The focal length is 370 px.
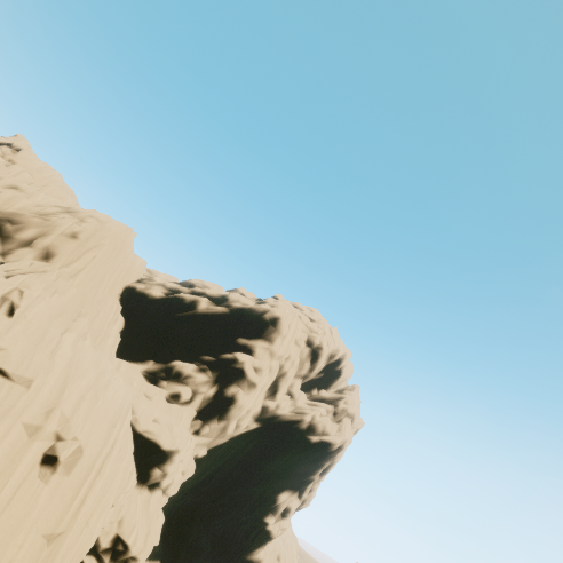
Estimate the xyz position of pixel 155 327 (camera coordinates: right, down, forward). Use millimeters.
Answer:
(-11289, 4186, 34132)

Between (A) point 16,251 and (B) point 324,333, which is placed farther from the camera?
(B) point 324,333

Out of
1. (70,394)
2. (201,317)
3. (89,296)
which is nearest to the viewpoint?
(70,394)

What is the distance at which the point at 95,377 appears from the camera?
783 inches

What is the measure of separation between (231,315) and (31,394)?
2033 cm

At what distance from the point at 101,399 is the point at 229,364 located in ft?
46.7

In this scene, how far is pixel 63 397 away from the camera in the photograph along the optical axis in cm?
1739

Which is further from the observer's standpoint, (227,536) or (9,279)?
(227,536)

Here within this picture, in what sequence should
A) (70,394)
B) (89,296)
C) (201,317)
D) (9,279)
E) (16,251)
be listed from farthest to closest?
(201,317), (89,296), (16,251), (9,279), (70,394)

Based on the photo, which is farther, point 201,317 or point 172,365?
point 201,317

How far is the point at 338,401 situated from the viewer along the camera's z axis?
42.6 meters

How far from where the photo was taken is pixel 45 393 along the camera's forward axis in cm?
1672

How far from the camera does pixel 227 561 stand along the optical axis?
41425 mm

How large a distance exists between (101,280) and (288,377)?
20.0 metres

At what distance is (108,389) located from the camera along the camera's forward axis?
20.4m

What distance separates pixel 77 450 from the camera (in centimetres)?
1716

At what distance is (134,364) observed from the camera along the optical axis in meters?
30.0

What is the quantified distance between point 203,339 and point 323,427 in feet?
54.2

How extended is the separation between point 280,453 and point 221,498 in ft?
24.5

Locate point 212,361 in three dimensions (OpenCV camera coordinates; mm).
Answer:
(-5905, 6908, 32520)

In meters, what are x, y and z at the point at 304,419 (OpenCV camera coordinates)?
(2.51, 14.21, 38.01)

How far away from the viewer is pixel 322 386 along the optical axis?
1780 inches

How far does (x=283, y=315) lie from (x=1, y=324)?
23.8m
